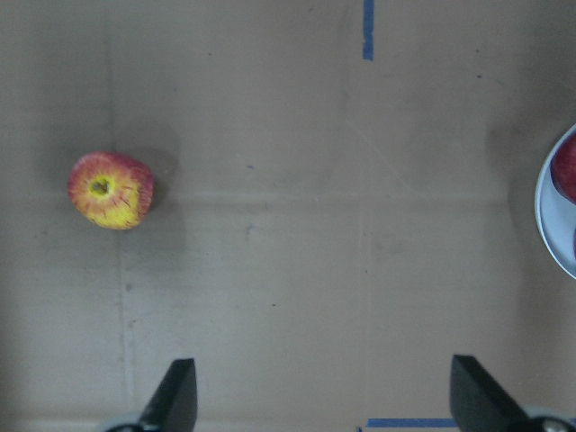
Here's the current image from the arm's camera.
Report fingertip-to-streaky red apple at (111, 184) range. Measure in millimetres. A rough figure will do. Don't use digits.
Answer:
two hundred sixty-one millimetres
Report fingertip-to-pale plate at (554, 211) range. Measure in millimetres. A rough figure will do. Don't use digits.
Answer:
three hundred fifty-one millimetres
